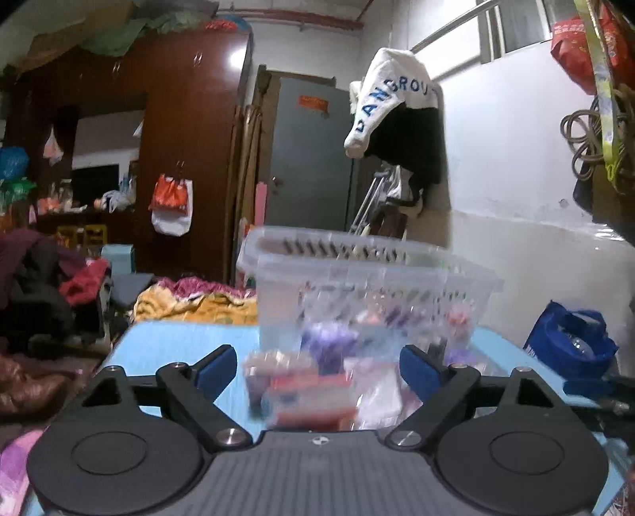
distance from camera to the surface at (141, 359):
274 mm
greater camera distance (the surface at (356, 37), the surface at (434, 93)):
The surface at (356, 37)
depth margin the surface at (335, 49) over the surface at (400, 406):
2262 mm
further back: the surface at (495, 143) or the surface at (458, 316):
The surface at (495, 143)
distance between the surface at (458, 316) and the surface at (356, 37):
3486 mm
